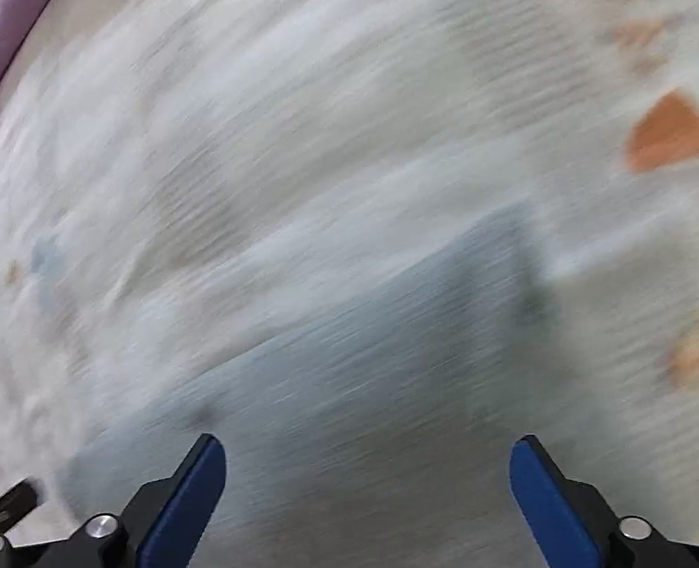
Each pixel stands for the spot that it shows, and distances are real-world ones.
Between the spot at (569, 439) and the spot at (604, 25), how far is it? Tell me briefly. -> About 20.4 centimetres.
Depth reading at the spot at (284, 297)? Tell me briefly. -> Maybe 24.2 centimetres.
Give me the depth of the spot at (351, 355). Answer in a sentence. -> I'd say 22.1 centimetres.
Estimate depth: the spot at (604, 25). Tell me briefly. -> Estimated at 16.3 centimetres.
Which sits closer to the camera, the spot at (142, 189) or the spot at (569, 439), in this frame? Tell me briefly. -> the spot at (569, 439)
In terms of depth, which comes first from the camera: the spot at (628, 256) or the spot at (371, 467)? Answer in a sentence. -> That would be the spot at (628, 256).
